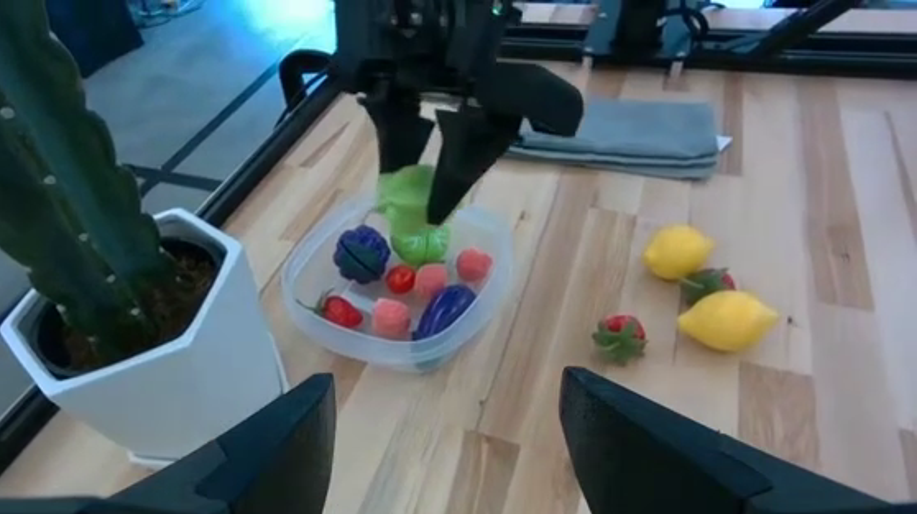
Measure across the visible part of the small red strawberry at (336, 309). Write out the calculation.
Physical size ~ 3.9 cm
Edge pixels: (318, 300), (361, 322)
Size in the image = sqrt((361 - 318)**2 + (322 - 300)**2) = 48 px
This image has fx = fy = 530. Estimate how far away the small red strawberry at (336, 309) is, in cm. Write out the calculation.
Depth = focal length * physical size / size in the image = 530 * 3.9 / 48 = 43.1 cm
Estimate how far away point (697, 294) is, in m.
0.408
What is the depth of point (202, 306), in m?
0.292
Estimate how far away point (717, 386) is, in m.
0.374
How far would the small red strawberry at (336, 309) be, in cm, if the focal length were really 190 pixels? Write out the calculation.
Depth = focal length * physical size / size in the image = 190 * 3.9 / 48 = 15.4 cm
